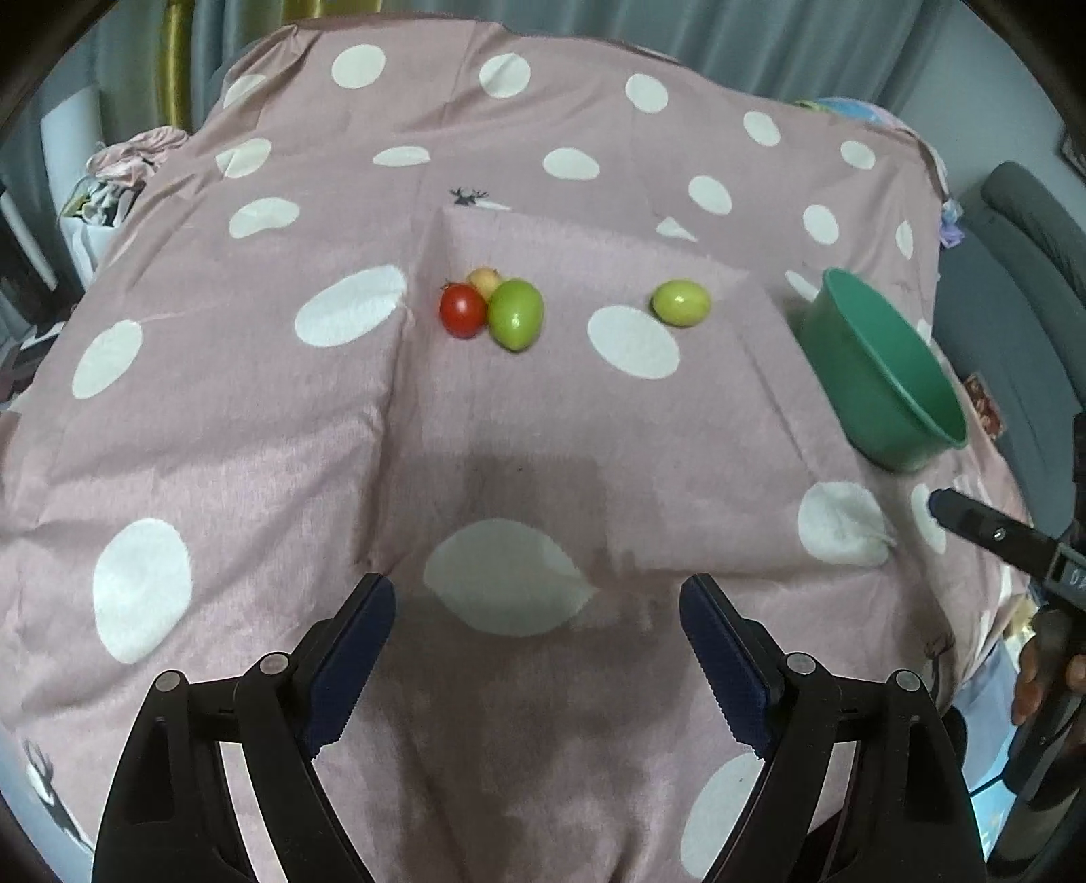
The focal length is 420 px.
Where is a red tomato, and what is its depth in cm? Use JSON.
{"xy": [463, 310], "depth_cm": 22.0}
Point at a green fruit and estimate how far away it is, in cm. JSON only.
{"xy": [516, 314], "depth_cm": 22.0}
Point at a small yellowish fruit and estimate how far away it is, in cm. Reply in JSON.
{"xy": [484, 280], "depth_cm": 23.8}
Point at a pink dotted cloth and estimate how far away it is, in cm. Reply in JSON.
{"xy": [204, 422], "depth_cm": 16.6}
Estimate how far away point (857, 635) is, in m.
0.173
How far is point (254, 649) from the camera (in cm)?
11.7
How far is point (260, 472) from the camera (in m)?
0.151
